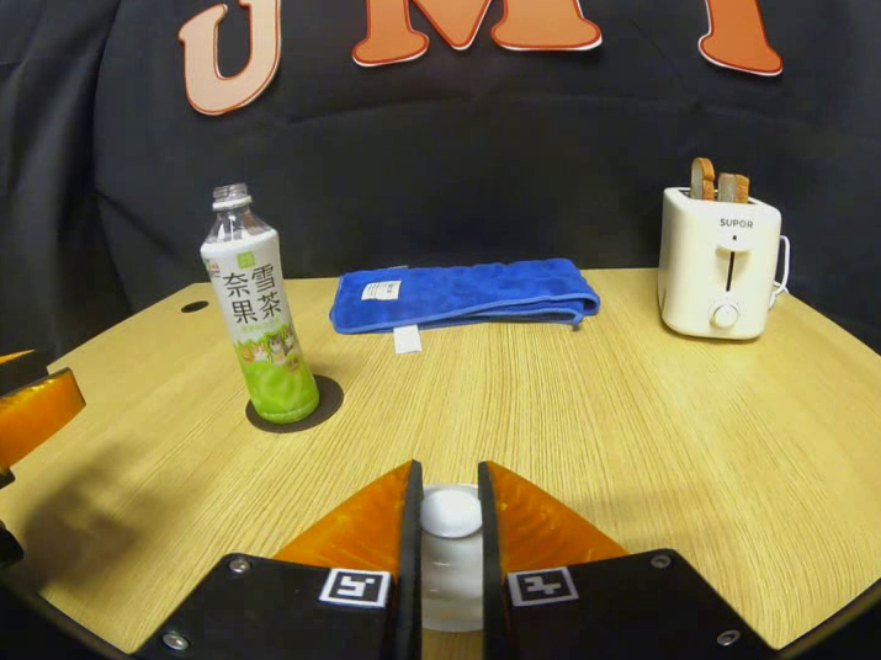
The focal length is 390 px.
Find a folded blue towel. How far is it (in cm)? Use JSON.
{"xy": [465, 294], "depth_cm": 52.2}
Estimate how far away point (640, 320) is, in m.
0.445
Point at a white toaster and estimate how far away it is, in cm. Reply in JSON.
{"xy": [721, 262], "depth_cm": 33.2}
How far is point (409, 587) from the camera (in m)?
0.070
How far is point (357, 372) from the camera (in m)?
0.391
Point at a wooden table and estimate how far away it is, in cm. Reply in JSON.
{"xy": [663, 432], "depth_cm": 24.4}
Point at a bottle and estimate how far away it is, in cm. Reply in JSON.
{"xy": [260, 315], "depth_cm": 27.5}
